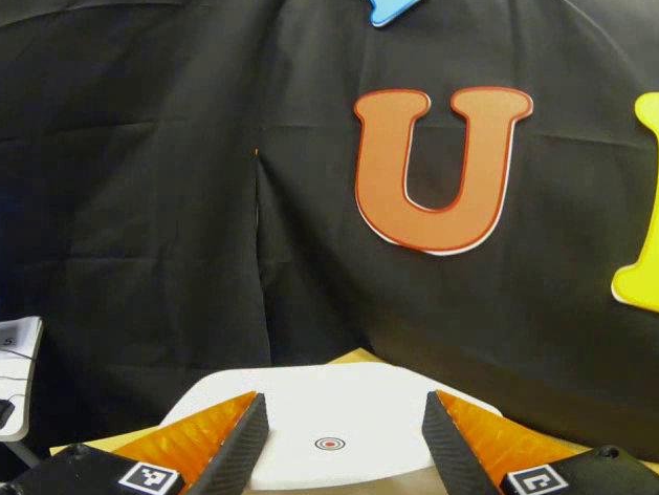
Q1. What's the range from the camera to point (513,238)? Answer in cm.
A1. 40.7 centimetres

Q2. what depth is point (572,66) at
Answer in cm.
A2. 29.2 centimetres

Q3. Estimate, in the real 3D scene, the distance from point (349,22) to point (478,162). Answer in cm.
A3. 44.1 centimetres

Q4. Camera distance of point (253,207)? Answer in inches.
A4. 30.3 inches

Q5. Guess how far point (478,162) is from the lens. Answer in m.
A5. 0.426 metres

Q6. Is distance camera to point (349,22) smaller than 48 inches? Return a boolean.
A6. true

